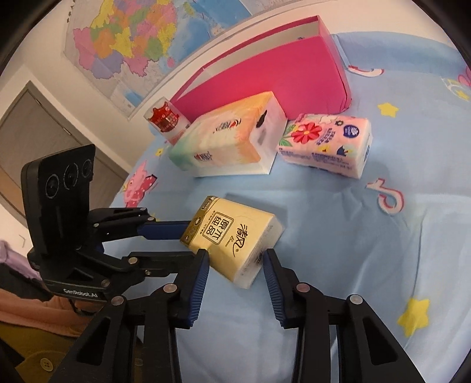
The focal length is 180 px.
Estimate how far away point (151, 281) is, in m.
0.191
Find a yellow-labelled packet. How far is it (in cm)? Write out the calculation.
Position in the image: (234, 232)
Edge pixels: (212, 267), (248, 206)
Span in the image = √((248 − 212)² + (267 − 206)²) = 71 px
Physical span ≈ 5.0 cm
Depth = focal length × physical span / span in the image = 180 × 5.0 / 71 = 12.7 cm
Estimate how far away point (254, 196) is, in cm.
17.1
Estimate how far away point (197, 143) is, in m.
0.181
